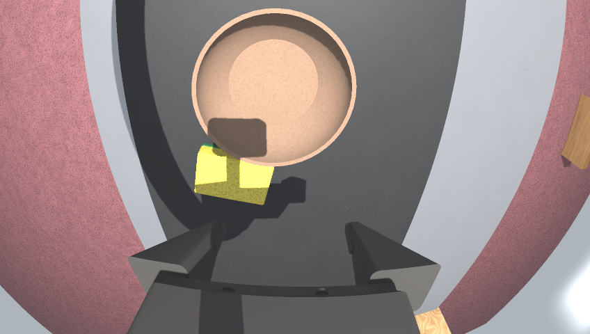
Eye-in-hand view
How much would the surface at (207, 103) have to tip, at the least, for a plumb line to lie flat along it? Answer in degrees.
~27°
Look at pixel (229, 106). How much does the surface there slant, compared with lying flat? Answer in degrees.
~43°
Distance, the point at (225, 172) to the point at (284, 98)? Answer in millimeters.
~109 mm
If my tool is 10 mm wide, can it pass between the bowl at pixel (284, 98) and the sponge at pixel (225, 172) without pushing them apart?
Yes
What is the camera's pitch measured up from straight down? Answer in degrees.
~32°
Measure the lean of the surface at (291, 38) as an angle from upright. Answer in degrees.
~48°
